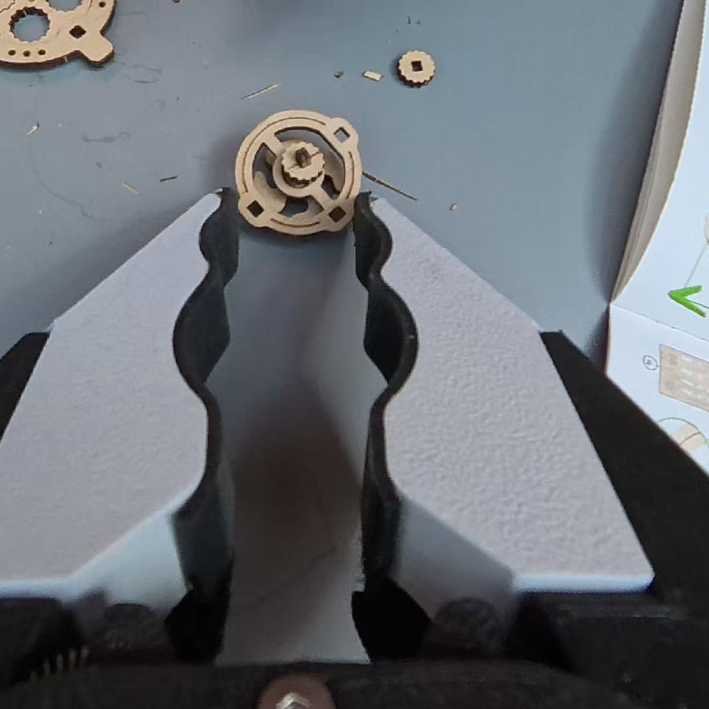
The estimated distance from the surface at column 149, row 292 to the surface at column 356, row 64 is 10 cm.
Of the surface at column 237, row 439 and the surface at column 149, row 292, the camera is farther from the surface at column 237, row 439.
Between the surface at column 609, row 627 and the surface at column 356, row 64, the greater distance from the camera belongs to the surface at column 356, row 64.
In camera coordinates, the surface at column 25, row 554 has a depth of 7 cm.
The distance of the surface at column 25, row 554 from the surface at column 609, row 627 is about 6 cm.
